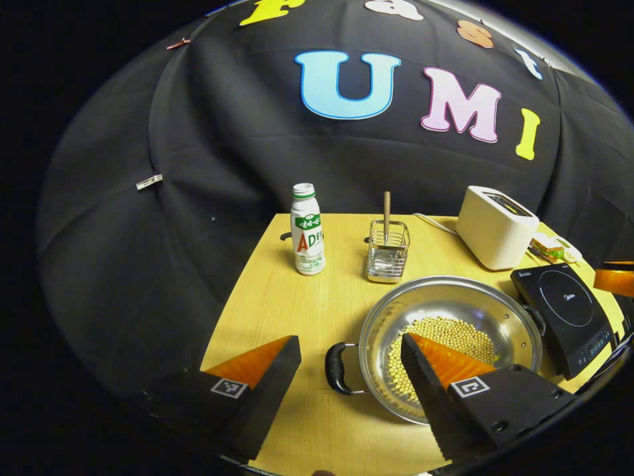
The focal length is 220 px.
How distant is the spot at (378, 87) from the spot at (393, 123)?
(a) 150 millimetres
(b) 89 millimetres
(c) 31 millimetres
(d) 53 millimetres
(a) 150 millimetres
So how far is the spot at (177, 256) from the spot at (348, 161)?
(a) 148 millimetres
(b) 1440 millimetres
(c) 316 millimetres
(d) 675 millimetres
(d) 675 millimetres
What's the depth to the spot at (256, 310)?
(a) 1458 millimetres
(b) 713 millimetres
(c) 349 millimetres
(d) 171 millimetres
(c) 349 millimetres
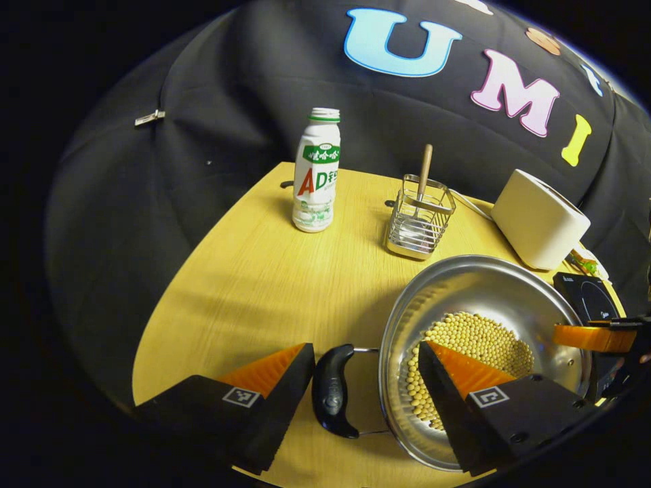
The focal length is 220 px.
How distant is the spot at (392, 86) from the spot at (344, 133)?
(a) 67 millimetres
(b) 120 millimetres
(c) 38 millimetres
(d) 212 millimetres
(d) 212 millimetres
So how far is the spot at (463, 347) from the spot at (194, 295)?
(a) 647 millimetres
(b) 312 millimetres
(b) 312 millimetres
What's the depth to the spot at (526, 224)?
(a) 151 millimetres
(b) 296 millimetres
(b) 296 millimetres
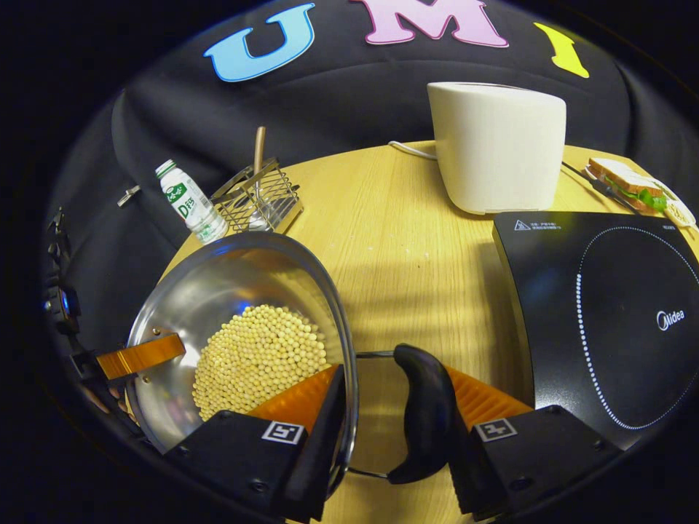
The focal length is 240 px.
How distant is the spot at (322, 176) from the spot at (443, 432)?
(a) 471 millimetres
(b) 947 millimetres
(a) 471 millimetres
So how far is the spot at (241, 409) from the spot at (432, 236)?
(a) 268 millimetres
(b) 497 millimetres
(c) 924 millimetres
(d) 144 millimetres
(a) 268 millimetres
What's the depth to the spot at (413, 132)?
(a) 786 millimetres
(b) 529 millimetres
(b) 529 millimetres
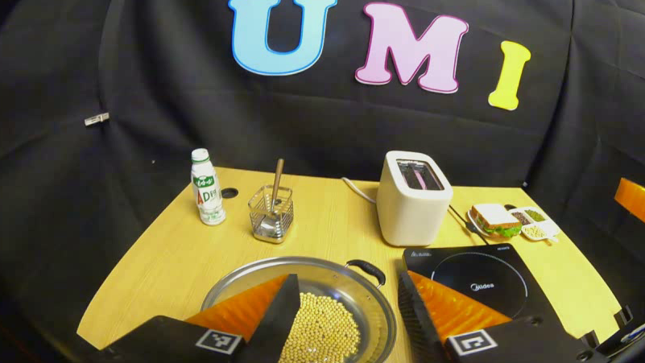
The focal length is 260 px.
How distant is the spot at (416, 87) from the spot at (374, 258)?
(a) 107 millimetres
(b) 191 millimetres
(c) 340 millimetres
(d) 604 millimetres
(d) 604 millimetres
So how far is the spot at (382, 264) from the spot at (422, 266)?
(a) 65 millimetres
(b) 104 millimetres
(b) 104 millimetres
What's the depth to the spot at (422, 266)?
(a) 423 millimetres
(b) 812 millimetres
(a) 423 millimetres
